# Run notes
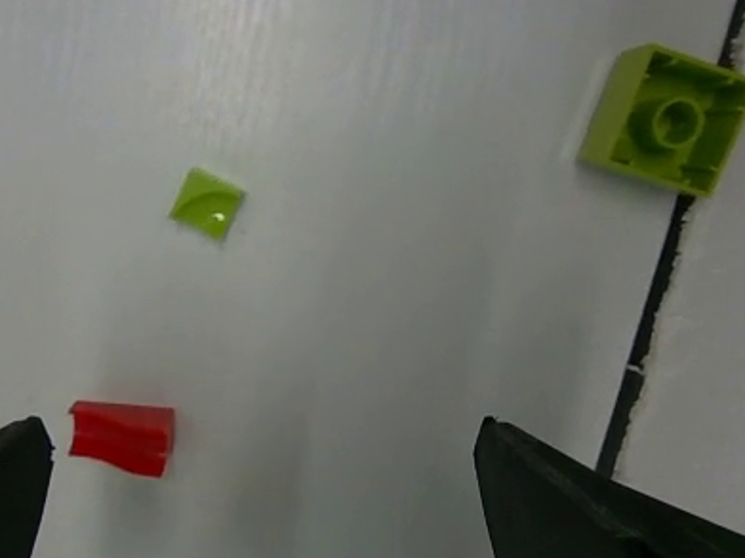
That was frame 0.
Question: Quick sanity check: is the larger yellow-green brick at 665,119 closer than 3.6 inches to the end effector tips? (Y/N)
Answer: N

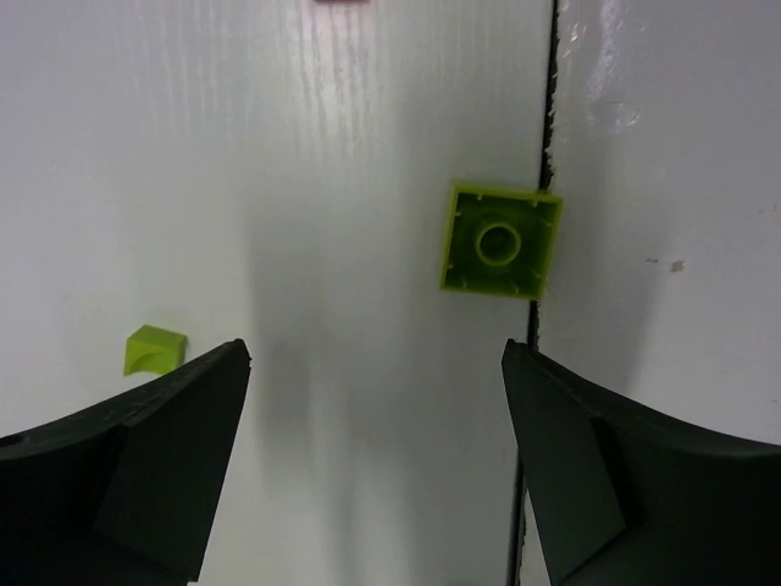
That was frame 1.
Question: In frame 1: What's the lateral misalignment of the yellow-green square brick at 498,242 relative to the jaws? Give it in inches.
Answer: 1.5 inches to the right

